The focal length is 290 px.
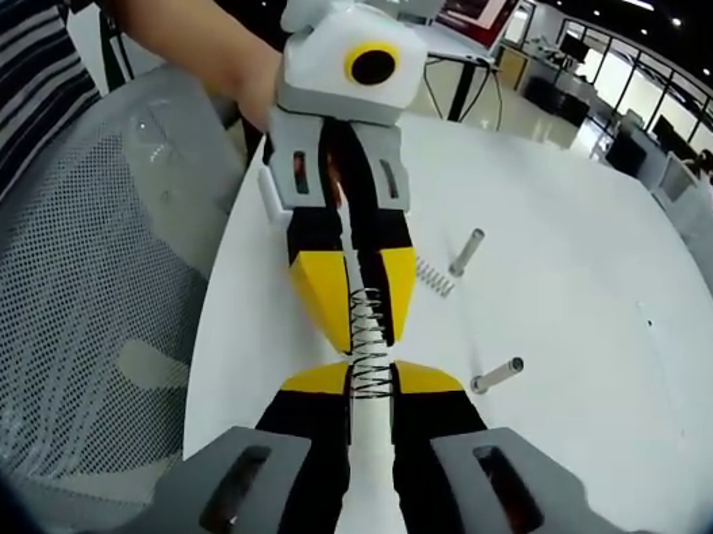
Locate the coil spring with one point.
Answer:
(367, 341)

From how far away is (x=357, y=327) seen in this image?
5.29 inches

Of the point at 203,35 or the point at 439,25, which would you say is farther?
the point at 439,25

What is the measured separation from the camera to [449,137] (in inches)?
18.70

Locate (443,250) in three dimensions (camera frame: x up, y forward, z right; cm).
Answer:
(1.7, 29.8, 9.3)

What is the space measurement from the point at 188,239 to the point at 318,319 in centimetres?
20.0

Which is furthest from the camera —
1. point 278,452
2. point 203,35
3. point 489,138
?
point 489,138

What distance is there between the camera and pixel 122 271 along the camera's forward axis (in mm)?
180

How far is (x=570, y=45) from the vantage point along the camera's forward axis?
2.395 meters

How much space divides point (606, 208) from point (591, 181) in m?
0.105

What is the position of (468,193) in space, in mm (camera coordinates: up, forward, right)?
(100, 369, 157)

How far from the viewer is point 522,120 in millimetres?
2838

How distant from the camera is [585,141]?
3028 millimetres

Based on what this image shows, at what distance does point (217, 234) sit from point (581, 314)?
0.438 metres

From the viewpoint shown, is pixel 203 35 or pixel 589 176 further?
pixel 589 176

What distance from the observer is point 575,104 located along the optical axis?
3.066 metres

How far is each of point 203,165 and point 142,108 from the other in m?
0.102

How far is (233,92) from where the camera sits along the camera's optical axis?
18.4 centimetres
